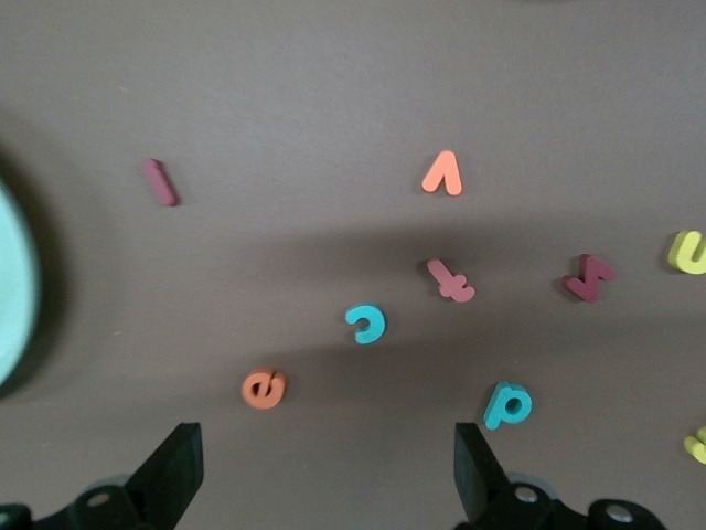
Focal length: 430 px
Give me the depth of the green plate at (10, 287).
249 millimeters
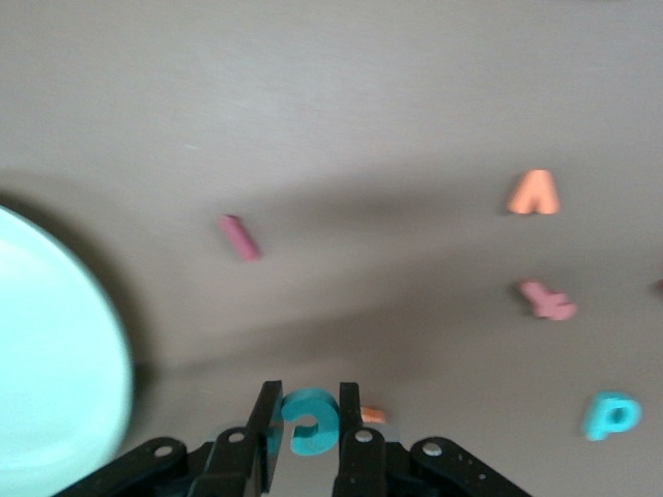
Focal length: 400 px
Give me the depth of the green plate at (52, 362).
233 millimeters
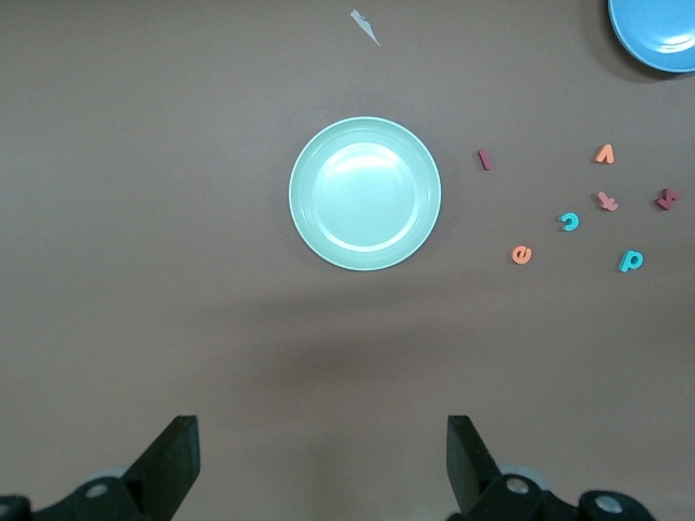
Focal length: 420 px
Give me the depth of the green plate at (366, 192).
563 millimeters
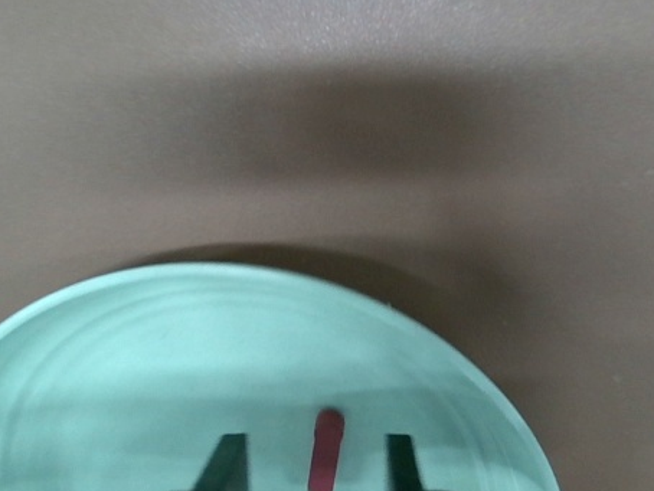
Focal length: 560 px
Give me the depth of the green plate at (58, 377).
170 millimeters
